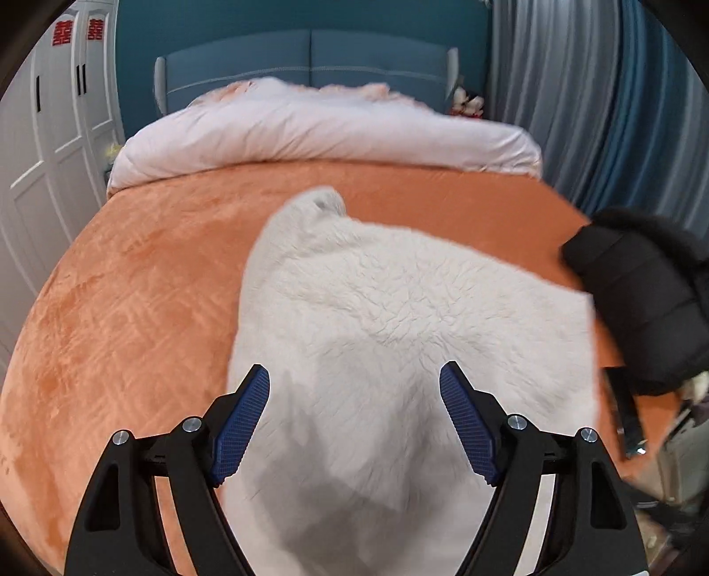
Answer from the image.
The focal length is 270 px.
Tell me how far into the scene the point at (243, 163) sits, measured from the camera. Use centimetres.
about 77.3 cm
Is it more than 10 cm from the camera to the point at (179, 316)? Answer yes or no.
yes
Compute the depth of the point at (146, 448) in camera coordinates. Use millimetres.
about 60 mm
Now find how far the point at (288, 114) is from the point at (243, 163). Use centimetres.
about 22.3 cm
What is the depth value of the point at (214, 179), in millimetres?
about 697 mm
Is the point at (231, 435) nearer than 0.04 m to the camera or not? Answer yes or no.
no
